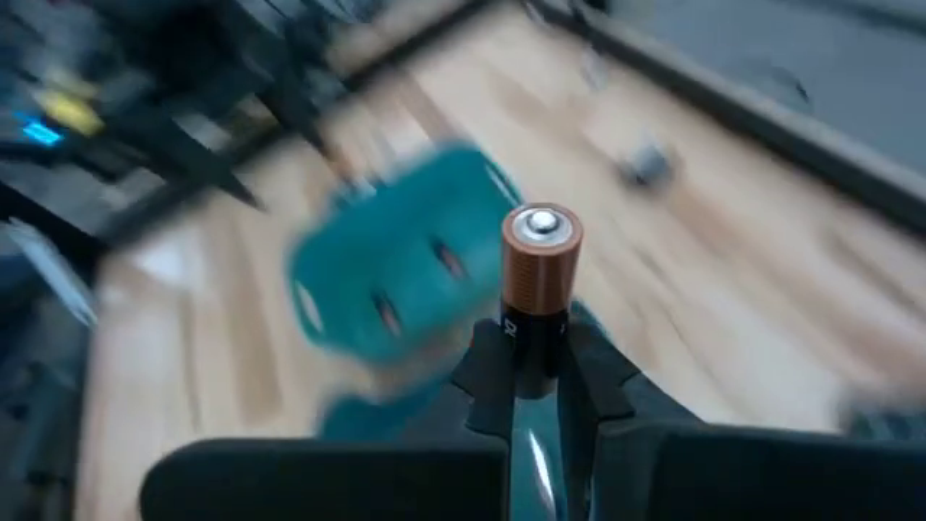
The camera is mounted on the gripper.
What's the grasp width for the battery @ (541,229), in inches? Around 0.5 inches across.
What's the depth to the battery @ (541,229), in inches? I'd estimate 3.4 inches.
